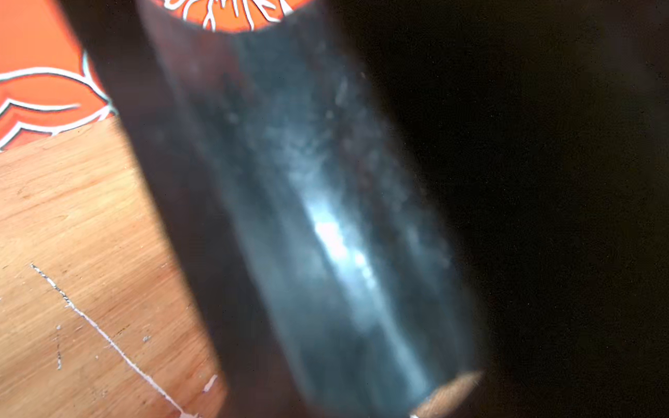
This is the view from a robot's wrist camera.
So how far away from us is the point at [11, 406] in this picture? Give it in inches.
7.4 in
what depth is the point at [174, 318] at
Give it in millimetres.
236 mm
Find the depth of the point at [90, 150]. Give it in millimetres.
365 mm
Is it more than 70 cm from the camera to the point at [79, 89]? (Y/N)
N
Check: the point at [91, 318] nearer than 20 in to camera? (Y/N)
Y
